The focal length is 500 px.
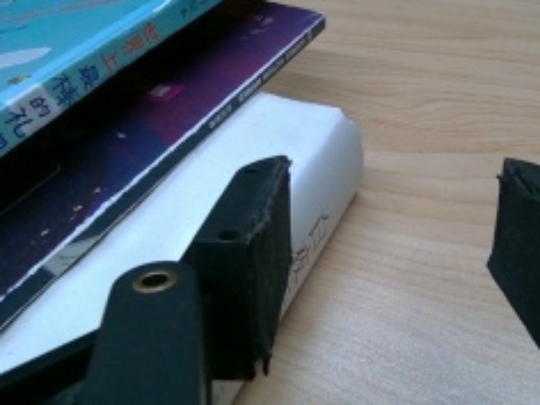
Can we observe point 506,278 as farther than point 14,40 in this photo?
No

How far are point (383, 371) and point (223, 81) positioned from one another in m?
0.11

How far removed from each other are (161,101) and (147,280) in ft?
0.38

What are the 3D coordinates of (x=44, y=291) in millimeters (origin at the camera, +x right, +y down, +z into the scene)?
(-55, 22, 135)

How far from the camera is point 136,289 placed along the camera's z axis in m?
0.07

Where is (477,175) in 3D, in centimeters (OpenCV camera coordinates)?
(8.3, -1.1, 19.0)

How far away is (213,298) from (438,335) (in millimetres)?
95

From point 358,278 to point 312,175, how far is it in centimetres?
3.9

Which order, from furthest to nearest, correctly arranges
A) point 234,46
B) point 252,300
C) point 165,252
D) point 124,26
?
point 234,46 > point 124,26 > point 165,252 > point 252,300

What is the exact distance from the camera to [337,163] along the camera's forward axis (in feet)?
0.54

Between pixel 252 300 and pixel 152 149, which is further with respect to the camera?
pixel 152 149

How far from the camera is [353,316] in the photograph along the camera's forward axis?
157mm

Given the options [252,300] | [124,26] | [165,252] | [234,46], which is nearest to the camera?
[252,300]

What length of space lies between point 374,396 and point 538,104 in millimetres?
158

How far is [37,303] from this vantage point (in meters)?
0.13

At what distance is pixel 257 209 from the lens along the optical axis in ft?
0.28

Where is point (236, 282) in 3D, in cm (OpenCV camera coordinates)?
(-0.5, 1.2, 7.6)

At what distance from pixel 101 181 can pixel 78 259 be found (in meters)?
0.02

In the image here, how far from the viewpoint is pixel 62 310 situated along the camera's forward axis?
0.13m

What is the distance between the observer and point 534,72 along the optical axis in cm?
23.3

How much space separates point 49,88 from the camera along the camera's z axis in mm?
140

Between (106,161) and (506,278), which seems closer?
(506,278)

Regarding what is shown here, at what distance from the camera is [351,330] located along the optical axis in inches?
6.05
